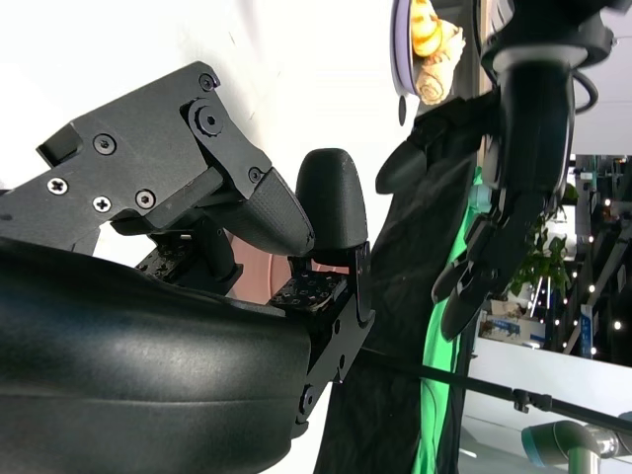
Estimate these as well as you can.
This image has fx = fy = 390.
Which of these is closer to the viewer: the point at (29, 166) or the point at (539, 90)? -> the point at (29, 166)
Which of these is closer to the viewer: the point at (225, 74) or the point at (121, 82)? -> the point at (121, 82)
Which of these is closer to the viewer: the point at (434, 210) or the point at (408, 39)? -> the point at (408, 39)
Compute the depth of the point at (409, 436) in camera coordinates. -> about 87.6 centimeters
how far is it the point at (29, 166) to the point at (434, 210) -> about 86.9 centimeters
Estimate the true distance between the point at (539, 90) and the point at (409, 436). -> about 83.9 centimeters
